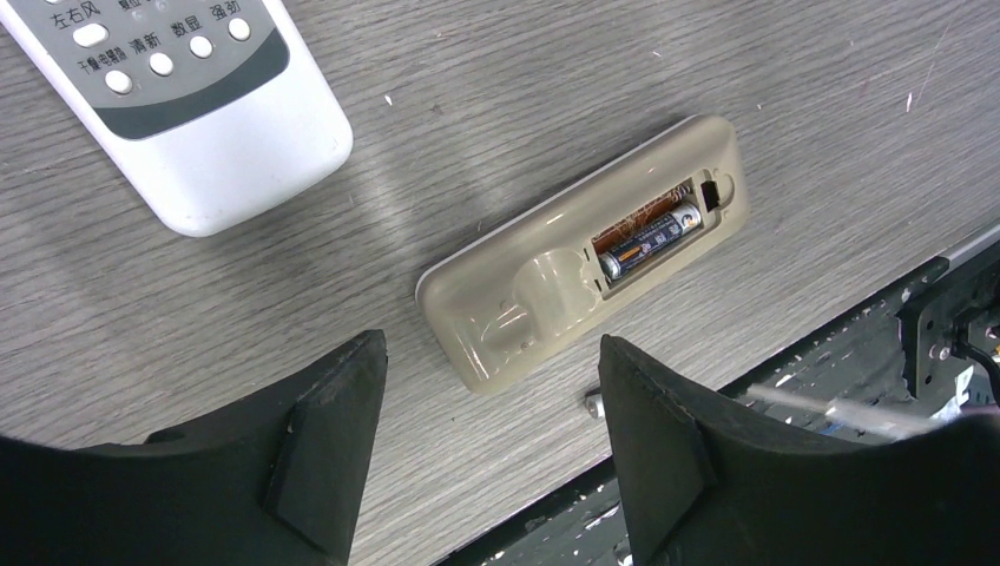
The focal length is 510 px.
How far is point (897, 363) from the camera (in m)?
0.303
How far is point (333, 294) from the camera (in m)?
0.163
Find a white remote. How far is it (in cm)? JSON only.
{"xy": [178, 106], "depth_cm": 12.0}
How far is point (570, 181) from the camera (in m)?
0.184
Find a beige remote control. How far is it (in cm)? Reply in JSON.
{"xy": [520, 301], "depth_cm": 16.6}
